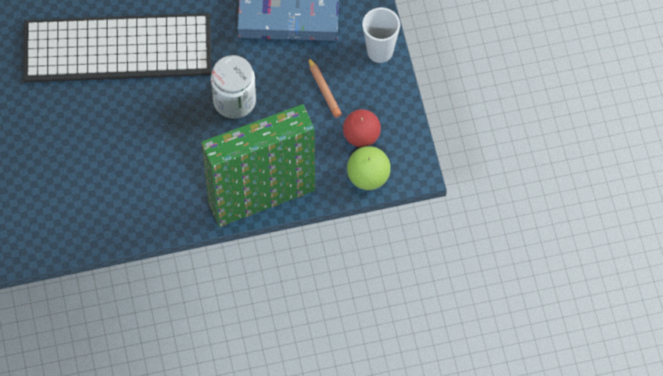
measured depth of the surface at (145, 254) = 417 centimeters
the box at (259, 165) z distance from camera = 402 centimeters
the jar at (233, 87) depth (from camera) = 418 centimeters
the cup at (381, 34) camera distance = 432 centimeters
